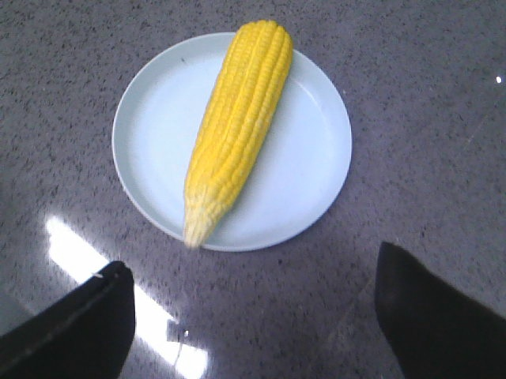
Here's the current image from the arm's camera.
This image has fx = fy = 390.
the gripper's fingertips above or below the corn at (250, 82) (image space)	Below
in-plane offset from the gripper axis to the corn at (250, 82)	0.5 centimeters left and 3.8 centimeters up
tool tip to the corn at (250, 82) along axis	19.1 centimeters
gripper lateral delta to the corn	0.5 centimeters left
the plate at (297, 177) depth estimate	31.3 centimeters
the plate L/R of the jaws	Right
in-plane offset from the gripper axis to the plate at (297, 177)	3.4 centimeters right and 3.7 centimeters down
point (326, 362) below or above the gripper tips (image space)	Below
